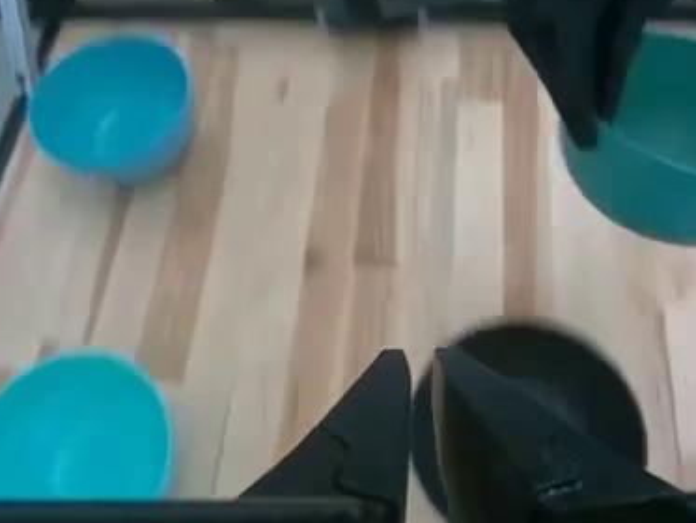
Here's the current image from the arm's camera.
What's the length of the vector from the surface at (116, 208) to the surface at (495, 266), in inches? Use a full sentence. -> The direct distance between the surface at (116, 208) and the surface at (495, 266) works out to 14.2 inches.
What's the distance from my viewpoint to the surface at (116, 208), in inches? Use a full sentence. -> The distance between the lens and the surface at (116, 208) is 23.1 inches.
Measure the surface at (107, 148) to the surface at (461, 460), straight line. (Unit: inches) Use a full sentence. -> From the surface at (107, 148) to the surface at (461, 460) it is 22.9 inches.
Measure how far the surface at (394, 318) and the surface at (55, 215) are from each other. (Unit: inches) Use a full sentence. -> Taking depth into account, the surface at (394, 318) and the surface at (55, 215) are 13.5 inches apart.
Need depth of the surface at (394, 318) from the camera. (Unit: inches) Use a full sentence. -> The camera sees the surface at (394, 318) at a depth of 20.3 inches.
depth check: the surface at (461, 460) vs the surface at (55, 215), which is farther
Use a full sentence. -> Of the surface at (461, 460) and the surface at (55, 215), the one sitting further away is the surface at (55, 215).
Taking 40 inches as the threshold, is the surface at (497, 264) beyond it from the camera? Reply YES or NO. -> NO
